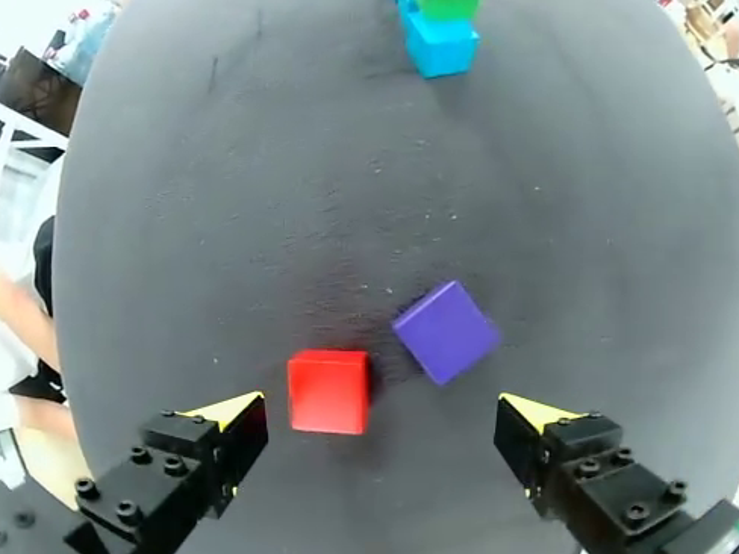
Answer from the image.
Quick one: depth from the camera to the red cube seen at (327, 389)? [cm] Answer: 12.1 centimetres
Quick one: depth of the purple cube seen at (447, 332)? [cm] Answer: 11.9 centimetres
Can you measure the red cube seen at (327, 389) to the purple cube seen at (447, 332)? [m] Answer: 0.052 metres
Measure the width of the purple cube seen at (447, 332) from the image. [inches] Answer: 1.2 inches
